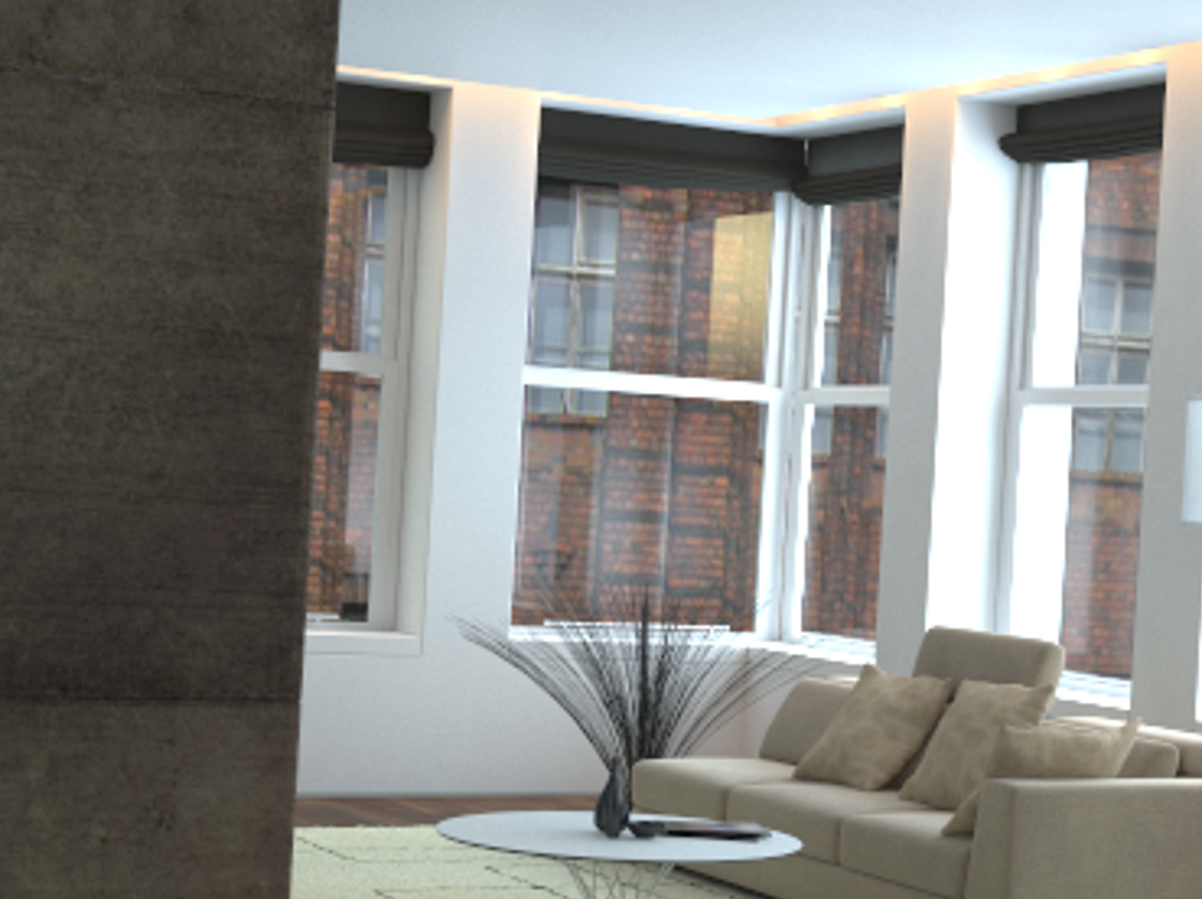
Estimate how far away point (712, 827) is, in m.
8.218
